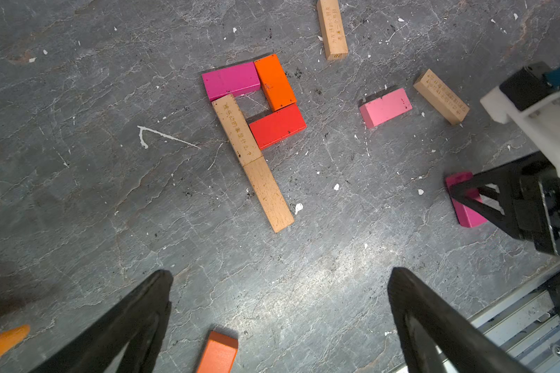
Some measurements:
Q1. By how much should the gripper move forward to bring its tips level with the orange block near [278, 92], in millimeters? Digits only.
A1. 208

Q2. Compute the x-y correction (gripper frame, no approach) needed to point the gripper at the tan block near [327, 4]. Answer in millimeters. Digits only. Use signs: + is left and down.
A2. -59, -113

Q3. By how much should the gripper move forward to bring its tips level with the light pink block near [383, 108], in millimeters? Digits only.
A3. 219

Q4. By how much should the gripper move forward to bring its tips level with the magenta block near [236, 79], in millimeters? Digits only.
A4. 208

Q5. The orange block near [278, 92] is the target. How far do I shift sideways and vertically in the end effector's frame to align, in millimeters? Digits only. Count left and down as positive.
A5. 3, -26

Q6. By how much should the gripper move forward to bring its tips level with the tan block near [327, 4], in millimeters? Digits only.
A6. 287

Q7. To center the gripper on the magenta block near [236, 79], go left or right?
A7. left

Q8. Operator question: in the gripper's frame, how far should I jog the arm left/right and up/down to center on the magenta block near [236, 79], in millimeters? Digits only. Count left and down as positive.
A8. 50, -39

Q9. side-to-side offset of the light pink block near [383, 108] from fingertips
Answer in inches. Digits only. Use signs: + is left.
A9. -4.9

